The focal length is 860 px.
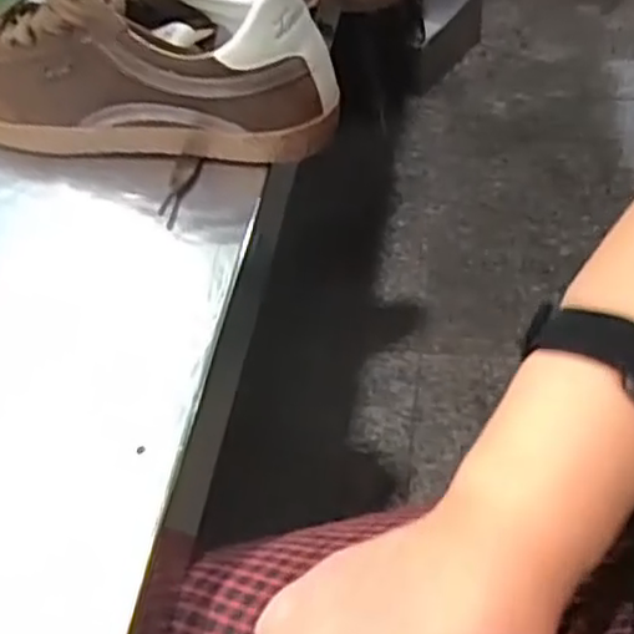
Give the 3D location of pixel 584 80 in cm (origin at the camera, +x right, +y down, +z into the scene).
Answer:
(50.1, -44.3, 155.1)

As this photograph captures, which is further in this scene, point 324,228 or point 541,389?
point 324,228

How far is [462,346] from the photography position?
126.9cm

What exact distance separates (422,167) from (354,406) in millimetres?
485

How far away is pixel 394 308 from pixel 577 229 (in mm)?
333

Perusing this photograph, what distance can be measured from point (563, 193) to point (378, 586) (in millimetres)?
1277

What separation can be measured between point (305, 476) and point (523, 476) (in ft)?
3.058

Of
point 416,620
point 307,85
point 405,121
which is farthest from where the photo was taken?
point 405,121

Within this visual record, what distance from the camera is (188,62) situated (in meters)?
0.473

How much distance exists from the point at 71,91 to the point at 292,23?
0.135 meters

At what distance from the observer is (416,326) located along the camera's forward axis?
1.346m

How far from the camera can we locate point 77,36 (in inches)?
19.34

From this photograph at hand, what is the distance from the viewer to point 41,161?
1.815 feet

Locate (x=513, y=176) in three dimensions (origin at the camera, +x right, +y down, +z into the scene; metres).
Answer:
(0.344, -0.246, 1.469)

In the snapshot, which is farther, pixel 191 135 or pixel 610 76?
pixel 610 76

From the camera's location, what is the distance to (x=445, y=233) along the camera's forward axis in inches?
55.52

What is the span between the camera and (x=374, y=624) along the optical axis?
0.883ft

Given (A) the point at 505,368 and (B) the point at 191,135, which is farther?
(A) the point at 505,368

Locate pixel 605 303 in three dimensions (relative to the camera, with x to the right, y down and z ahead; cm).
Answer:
(10.4, -0.5, 30.2)

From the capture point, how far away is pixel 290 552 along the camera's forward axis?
40.4 centimetres

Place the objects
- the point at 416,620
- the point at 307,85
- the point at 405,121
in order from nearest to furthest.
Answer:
the point at 416,620, the point at 307,85, the point at 405,121

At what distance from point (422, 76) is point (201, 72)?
120.7 cm

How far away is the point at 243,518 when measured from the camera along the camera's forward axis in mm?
1153
